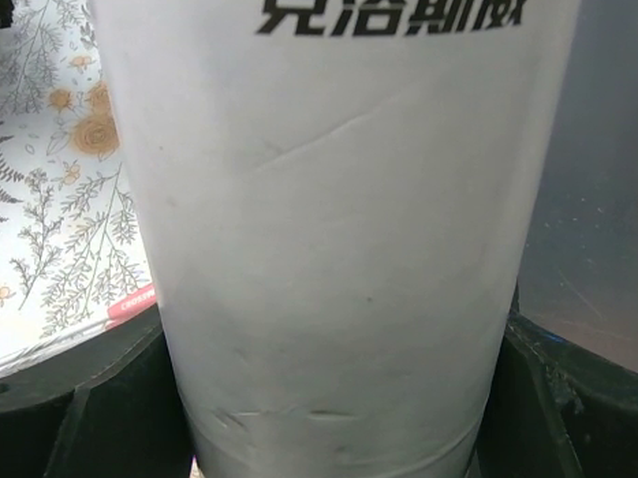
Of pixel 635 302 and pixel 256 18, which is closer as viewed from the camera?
pixel 256 18

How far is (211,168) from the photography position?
0.061 meters

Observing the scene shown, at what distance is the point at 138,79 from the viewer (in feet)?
0.198

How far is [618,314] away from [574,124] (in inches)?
7.05

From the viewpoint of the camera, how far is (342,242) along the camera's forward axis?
63 mm

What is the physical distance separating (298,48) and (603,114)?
20.27 inches

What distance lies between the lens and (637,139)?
0.469 meters

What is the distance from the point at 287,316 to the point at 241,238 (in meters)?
0.012

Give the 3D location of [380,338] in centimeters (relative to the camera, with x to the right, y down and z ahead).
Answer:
(0.8, 1.3, 7.2)

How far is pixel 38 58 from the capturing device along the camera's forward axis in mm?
501

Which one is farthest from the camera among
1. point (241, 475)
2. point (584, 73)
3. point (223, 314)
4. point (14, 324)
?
point (584, 73)

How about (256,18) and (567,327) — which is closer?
(256,18)

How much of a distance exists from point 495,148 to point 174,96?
37 mm

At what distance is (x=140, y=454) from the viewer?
0.317ft

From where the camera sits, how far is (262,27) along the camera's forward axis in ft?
0.165

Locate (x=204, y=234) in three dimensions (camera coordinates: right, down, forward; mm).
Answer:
(-14, -1, 67)

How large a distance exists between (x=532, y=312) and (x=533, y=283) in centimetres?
2.4

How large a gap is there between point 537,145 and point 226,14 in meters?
0.042

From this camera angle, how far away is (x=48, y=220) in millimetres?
431

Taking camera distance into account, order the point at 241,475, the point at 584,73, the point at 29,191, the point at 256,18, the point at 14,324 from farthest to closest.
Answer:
the point at 584,73 > the point at 29,191 > the point at 14,324 > the point at 241,475 > the point at 256,18

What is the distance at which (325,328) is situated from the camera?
70mm

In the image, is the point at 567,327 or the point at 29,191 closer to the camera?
the point at 567,327

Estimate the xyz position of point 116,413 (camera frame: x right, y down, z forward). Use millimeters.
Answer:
(-32, 28, 87)
